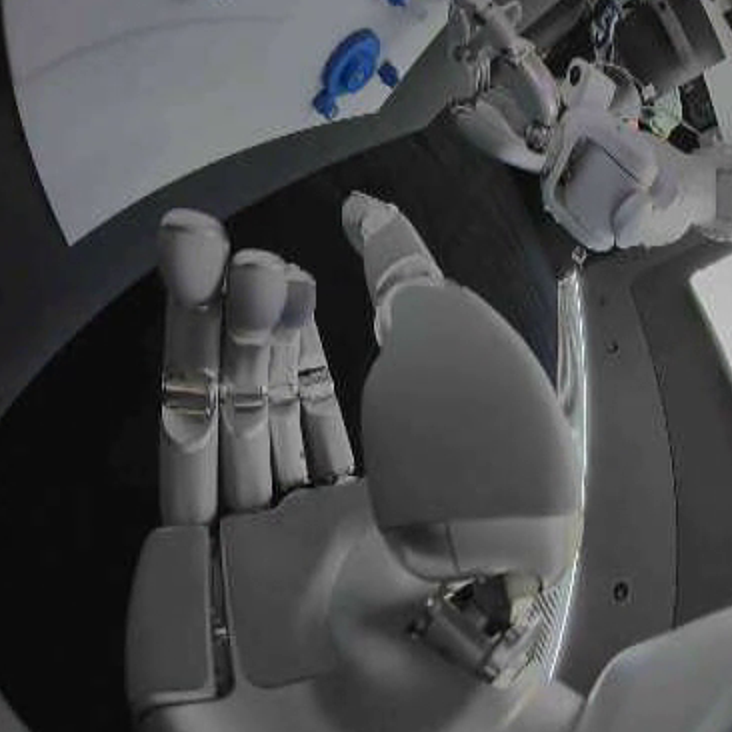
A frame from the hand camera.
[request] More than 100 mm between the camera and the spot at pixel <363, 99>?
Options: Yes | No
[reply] Yes
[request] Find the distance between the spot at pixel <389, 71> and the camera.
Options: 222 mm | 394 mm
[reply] 222 mm
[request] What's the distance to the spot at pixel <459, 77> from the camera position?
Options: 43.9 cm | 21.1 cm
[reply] 43.9 cm
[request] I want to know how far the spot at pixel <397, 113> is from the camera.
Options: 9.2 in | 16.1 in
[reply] 16.1 in
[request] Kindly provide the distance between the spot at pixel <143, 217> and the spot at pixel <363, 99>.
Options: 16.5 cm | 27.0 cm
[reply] 27.0 cm
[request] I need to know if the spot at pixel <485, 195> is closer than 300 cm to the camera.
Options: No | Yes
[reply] Yes
